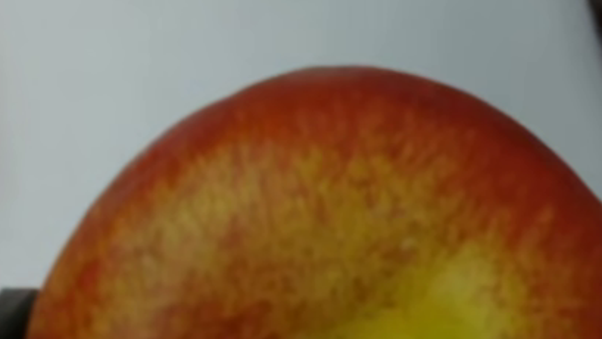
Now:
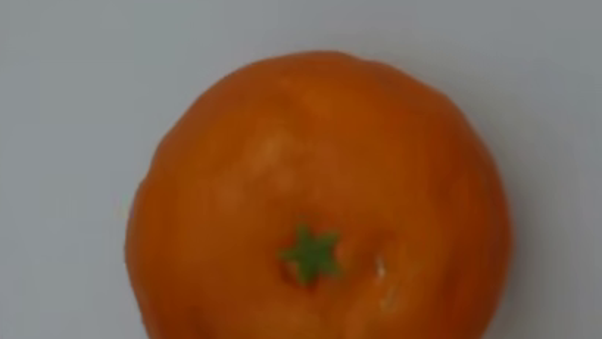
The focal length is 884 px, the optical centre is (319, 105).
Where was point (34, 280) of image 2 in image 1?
out of view
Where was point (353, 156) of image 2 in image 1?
out of view
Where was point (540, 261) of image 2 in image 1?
out of view
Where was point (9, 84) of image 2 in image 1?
out of view
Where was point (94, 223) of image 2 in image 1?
out of view
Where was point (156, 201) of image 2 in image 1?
out of view
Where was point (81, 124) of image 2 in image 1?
out of view
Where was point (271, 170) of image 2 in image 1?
out of view
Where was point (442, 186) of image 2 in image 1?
out of view
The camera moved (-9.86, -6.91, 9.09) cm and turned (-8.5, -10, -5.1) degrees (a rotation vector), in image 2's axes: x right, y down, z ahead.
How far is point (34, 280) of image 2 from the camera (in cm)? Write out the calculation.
In image 1: out of view, so can't triangulate
Estimated depth ~ 21.2 cm
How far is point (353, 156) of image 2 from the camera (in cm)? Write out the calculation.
In image 1: out of view, so can't triangulate
Estimated depth ~ 14.9 cm
